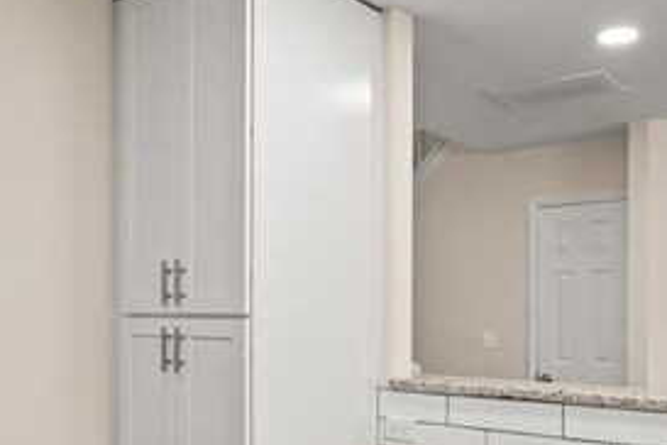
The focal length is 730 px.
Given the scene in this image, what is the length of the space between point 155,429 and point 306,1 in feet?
4.81

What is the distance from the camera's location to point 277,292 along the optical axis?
7.35 feet

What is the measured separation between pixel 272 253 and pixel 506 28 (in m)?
1.38

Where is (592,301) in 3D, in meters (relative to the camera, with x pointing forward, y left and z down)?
(4.61, -1.69, 0.52)

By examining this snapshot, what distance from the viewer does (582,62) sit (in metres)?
3.27

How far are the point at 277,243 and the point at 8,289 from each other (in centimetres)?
83

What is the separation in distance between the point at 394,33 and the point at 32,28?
1205 mm

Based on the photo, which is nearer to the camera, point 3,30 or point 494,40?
point 3,30

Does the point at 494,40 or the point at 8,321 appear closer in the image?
the point at 8,321

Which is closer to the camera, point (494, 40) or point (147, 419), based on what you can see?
point (147, 419)

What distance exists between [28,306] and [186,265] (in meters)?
0.51

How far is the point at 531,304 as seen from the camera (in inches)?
192

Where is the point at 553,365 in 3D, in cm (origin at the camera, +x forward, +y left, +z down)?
(474, -148, 96)

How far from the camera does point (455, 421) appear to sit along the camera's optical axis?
239 centimetres

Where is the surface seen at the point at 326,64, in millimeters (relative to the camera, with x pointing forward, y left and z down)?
(2501, 16, -508)

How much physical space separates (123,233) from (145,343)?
390 mm

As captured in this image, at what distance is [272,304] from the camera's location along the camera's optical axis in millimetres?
2220

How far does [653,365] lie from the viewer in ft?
13.5

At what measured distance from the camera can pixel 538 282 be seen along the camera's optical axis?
485 cm

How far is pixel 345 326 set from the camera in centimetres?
247

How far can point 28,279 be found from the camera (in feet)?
7.74
